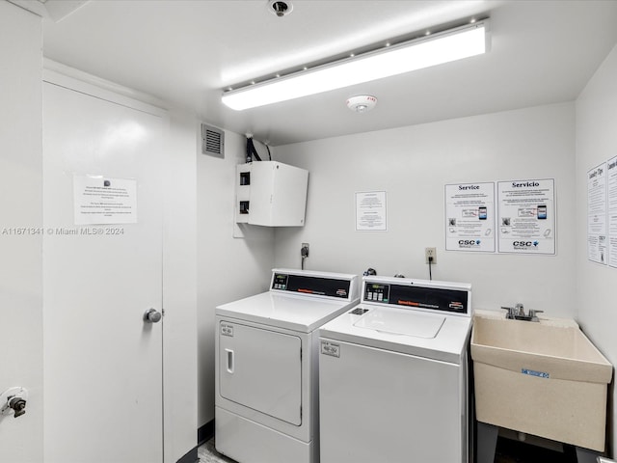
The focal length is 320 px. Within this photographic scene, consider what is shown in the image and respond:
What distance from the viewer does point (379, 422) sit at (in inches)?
61.8

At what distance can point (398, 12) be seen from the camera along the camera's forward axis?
3.70 ft

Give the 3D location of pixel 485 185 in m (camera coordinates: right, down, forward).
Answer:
(1.20, -0.31, 2.17)

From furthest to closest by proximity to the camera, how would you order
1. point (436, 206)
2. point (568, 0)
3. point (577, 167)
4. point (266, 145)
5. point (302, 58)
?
point (266, 145) > point (436, 206) > point (577, 167) > point (302, 58) > point (568, 0)

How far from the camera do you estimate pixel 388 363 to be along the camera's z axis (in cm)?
155

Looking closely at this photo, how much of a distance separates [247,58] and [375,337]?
1456 millimetres

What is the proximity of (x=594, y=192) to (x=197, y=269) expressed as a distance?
91.7 inches

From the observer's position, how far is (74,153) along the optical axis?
1570 mm

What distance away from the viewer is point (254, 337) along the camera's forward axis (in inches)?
77.8

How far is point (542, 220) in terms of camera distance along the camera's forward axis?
2.02 meters

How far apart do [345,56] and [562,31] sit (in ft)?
2.73

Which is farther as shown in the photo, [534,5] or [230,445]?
[230,445]

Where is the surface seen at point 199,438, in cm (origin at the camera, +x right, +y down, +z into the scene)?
(-78, 148, 229)

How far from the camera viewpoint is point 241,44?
1.34 meters

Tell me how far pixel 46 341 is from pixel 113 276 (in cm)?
40

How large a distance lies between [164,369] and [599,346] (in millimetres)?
2366

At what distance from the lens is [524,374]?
1.52 metres

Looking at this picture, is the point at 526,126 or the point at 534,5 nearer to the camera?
the point at 534,5

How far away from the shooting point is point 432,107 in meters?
2.03

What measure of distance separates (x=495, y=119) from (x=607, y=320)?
1.35 m

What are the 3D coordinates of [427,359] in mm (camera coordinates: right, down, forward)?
(545, 584, 1463)

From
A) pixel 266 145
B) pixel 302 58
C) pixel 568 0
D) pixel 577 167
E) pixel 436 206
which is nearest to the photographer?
pixel 568 0
